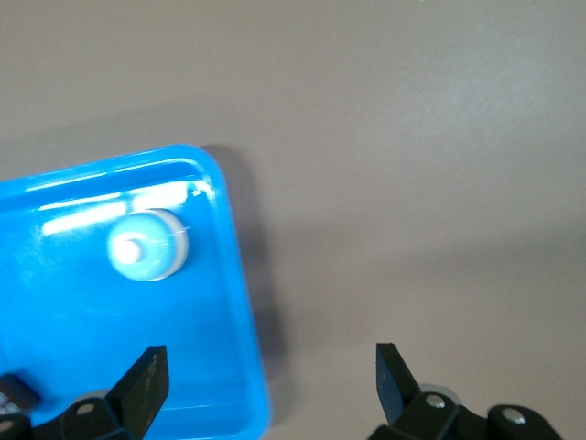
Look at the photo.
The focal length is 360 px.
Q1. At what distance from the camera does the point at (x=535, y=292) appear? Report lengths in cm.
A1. It's roughly 29 cm from the lens.

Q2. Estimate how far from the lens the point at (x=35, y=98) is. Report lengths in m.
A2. 0.32 m from the camera.

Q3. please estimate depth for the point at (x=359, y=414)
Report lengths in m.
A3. 0.32 m.

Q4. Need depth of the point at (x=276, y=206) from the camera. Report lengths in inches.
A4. 12 in.

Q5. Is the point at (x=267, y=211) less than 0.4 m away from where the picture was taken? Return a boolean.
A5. true

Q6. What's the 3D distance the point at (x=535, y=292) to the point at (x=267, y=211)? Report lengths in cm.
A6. Straight line: 23 cm.

